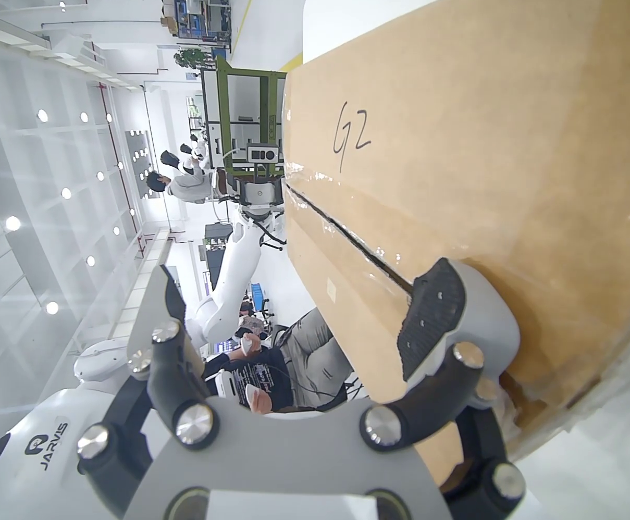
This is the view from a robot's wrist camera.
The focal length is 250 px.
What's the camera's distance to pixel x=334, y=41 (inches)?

approx. 18.0 inches

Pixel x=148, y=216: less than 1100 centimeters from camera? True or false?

true

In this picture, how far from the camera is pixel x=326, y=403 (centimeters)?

approx. 100.3 centimeters

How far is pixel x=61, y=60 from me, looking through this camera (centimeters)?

approx. 494.5 centimeters

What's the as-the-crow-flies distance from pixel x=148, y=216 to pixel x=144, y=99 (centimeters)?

approx. 313.5 centimeters

